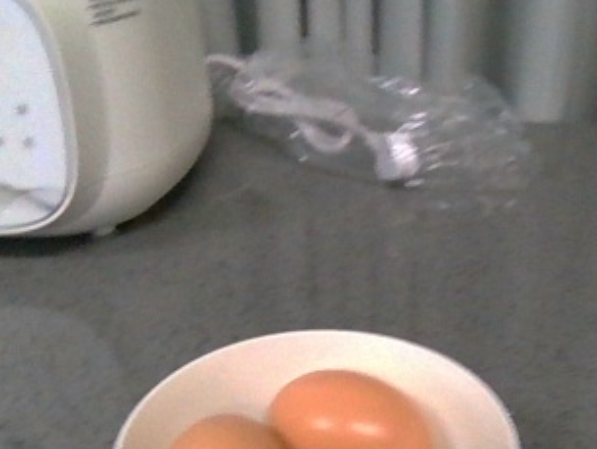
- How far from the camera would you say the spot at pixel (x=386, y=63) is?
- 644 mm
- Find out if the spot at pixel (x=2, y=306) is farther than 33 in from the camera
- no
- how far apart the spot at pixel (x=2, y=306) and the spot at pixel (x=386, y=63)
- 372 mm
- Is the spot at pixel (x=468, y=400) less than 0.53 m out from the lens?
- yes
